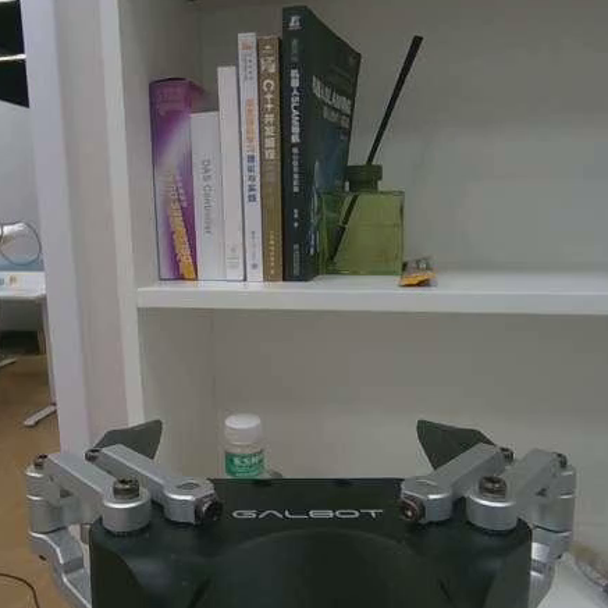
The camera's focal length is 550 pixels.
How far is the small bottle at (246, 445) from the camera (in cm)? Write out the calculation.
Real span ~ 4.0 cm
Endpoints: (224, 445), (263, 445)
Span in the image = 263 - 224 = 39 px
Distance = focal length * real span / span in the image = 550 * 4.0 / 39 = 56.4 cm
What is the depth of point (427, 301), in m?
0.48
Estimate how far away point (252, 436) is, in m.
0.56
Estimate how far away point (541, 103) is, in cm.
63.9
